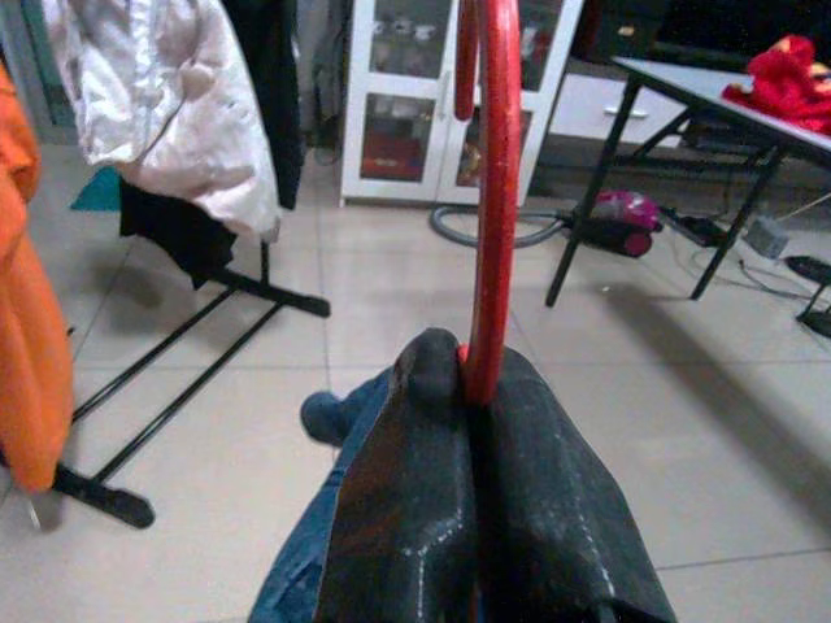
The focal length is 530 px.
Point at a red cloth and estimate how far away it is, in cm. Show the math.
Position in the image: (792, 87)
Endpoints: (775, 116), (804, 38)
Apparent span = sqrt((804 - 775)**2 + (116 - 38)**2) = 83 px
True span ~ 14.9 cm
Depth = focal length * true span / apparent span = 530 * 14.9 / 83 = 95.1 cm
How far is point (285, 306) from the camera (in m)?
1.335
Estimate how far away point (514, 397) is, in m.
0.071
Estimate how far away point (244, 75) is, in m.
0.773
